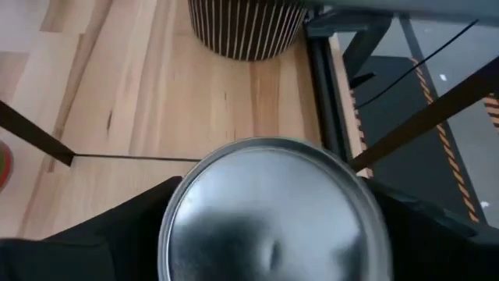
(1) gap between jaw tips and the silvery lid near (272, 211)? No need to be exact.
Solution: 3cm
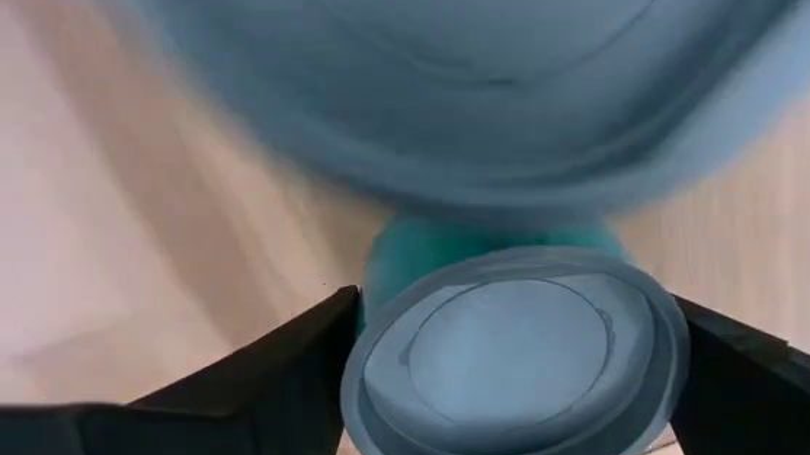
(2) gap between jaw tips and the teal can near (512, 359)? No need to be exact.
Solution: 2cm
